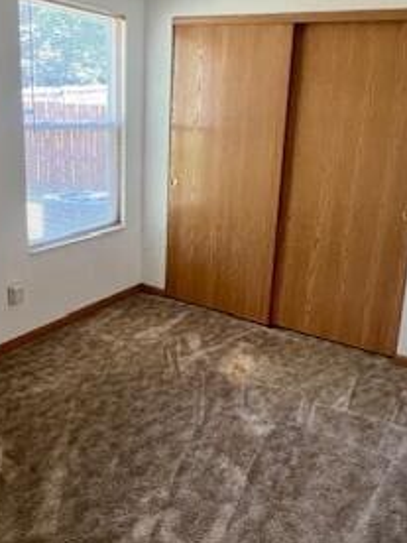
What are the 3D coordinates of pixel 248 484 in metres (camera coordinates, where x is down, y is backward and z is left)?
(0.85, -2.15, -0.19)

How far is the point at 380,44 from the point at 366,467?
224 cm

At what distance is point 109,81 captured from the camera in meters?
3.48

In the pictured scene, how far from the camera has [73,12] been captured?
3.10 m

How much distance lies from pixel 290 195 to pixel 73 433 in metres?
1.95

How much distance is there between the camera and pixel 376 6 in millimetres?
2758

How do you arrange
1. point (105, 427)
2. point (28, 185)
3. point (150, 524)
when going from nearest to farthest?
point (150, 524) < point (105, 427) < point (28, 185)

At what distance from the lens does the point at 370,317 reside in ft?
10.7

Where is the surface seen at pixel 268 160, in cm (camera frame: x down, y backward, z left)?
(-75, -335, -44)

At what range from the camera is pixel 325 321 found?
11.3 feet

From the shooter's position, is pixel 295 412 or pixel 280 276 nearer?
pixel 295 412

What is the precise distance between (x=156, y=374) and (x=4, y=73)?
71.6 inches

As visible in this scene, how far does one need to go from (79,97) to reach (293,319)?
6.68ft

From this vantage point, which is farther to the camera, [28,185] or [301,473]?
[28,185]

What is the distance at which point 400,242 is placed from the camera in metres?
3.05

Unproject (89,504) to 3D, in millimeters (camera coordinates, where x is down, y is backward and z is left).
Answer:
(855, -2024, 417)

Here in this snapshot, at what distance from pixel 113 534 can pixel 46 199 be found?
6.57 feet

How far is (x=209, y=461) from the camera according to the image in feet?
7.48

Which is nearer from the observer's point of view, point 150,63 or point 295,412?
point 295,412

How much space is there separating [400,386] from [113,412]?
5.17 ft

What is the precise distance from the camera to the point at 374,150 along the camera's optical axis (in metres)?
3.01

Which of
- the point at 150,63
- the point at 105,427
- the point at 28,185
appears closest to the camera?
the point at 105,427

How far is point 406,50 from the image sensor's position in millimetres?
2788
